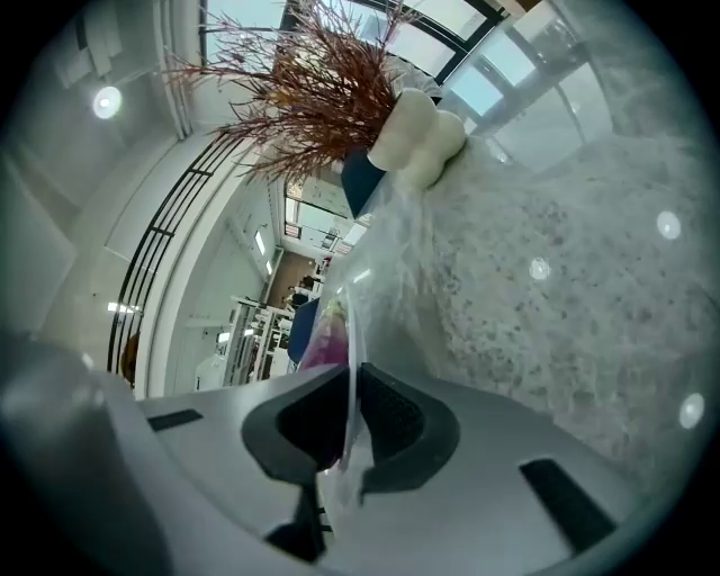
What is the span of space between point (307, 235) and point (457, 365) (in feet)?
19.27

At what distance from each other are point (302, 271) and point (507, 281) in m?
5.62

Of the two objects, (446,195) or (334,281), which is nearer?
(446,195)

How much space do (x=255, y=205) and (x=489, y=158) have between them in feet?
15.09

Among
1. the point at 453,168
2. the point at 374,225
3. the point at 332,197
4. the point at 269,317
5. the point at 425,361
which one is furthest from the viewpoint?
the point at 332,197

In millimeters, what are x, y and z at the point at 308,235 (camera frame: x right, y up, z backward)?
(-1687, 1631, -5421)

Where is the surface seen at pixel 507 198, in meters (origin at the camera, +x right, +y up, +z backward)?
(0.094, 0.054, -0.080)

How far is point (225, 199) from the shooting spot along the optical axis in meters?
1.96

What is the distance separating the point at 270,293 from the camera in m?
4.78

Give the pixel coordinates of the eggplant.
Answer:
[327,336]

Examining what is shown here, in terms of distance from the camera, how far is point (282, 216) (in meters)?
4.95

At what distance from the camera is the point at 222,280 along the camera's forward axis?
3.01 meters

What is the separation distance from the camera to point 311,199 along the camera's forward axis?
367.6cm

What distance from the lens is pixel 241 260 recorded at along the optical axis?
12.054ft

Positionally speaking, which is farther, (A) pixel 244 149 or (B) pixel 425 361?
(A) pixel 244 149

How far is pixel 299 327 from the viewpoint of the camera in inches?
30.70

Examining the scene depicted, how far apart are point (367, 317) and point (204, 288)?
3536 millimetres

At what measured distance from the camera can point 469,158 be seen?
0.12 m
